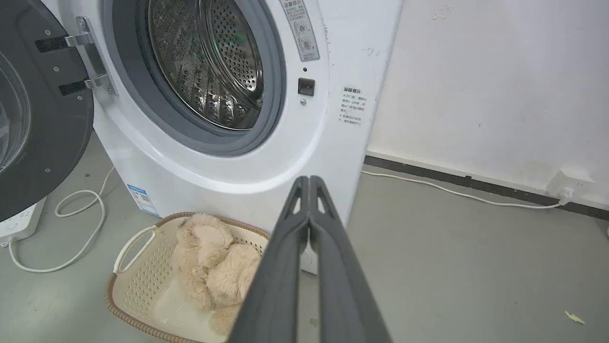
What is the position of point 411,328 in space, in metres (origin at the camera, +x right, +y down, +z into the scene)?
(0.249, 0.363, 0.517)

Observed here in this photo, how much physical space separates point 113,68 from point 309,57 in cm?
39.0

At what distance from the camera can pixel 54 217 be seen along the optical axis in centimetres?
70.5

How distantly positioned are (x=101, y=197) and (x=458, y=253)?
45.36 inches

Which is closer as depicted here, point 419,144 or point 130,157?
point 130,157

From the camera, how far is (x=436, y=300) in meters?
0.56

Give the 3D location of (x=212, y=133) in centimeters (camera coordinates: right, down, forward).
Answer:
(-19.6, -7.8, 50.8)

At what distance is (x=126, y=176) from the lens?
611 mm

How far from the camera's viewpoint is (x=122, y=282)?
44.1 cm

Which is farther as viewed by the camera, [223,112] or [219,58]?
[223,112]

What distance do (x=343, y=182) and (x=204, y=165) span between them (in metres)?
0.30

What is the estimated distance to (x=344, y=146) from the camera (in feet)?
1.08

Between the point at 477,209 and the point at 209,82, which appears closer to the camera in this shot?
the point at 209,82

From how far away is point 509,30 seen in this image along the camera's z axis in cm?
57.6

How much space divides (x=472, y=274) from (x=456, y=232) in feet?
0.44

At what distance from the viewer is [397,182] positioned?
0.89m

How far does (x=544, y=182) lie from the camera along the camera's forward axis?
0.77m

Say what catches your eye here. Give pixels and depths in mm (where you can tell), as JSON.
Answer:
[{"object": "looped cord", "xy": [103, 216]}, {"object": "plush laundry", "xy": [214, 267], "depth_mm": 488}]
